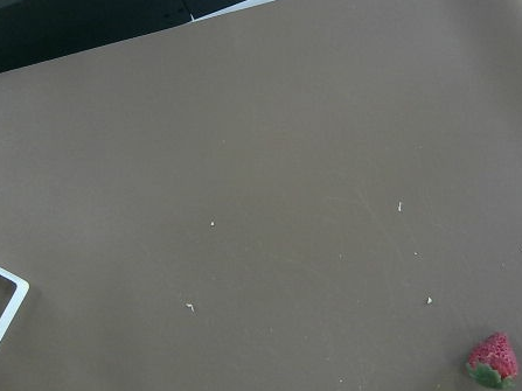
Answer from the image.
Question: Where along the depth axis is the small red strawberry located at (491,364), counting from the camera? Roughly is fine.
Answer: about 14 in

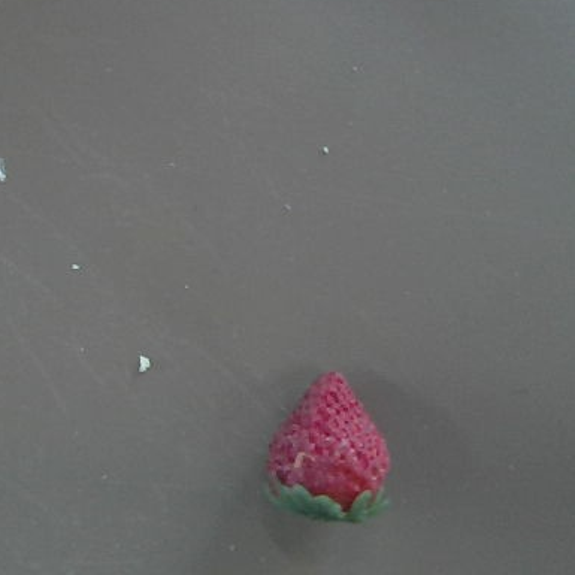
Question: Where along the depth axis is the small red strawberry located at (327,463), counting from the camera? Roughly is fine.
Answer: about 7 in

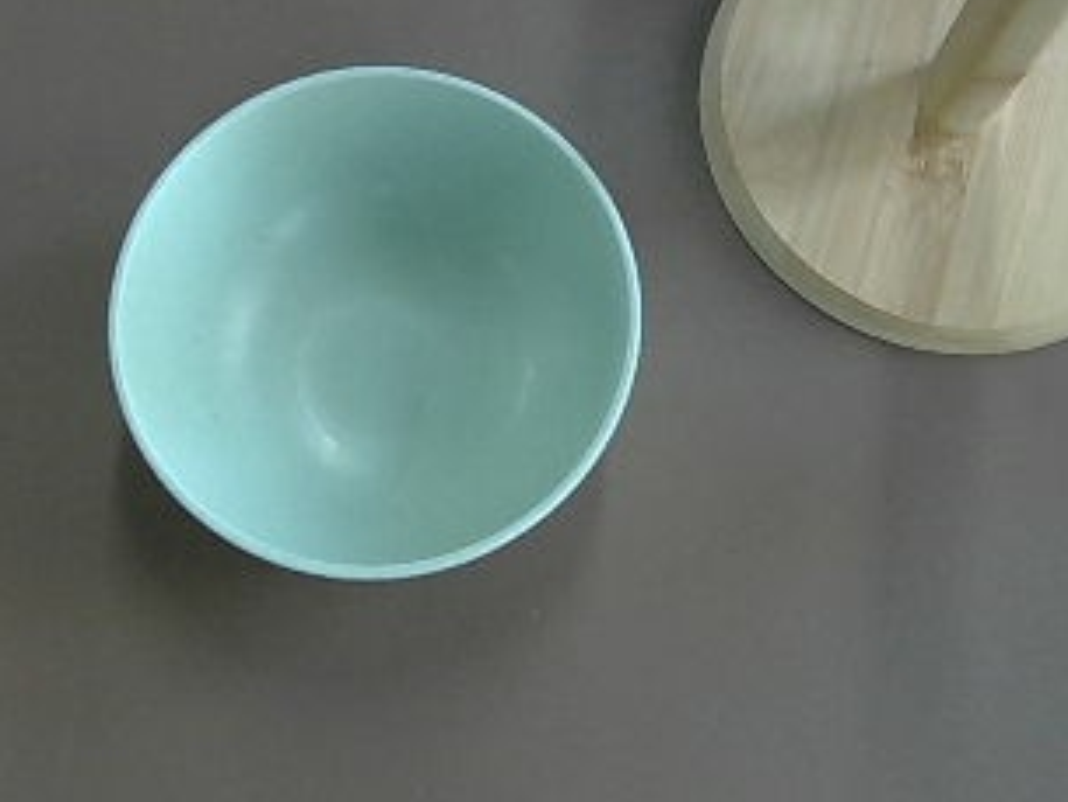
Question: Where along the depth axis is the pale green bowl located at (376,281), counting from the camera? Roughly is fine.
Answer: about 18 in

